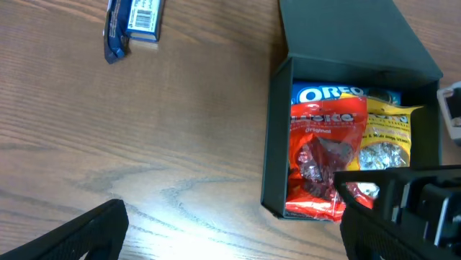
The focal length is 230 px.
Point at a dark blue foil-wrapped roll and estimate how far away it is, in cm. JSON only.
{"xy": [116, 39], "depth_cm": 29.8}
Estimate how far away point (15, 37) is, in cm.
30.9
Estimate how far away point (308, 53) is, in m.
0.270
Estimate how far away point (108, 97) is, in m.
0.314
